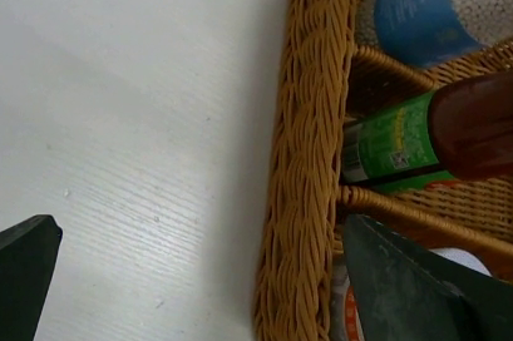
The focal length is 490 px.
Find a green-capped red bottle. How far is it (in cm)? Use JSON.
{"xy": [487, 127], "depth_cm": 22.3}
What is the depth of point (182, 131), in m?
0.28
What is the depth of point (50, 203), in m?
0.24
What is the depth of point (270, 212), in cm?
29.4
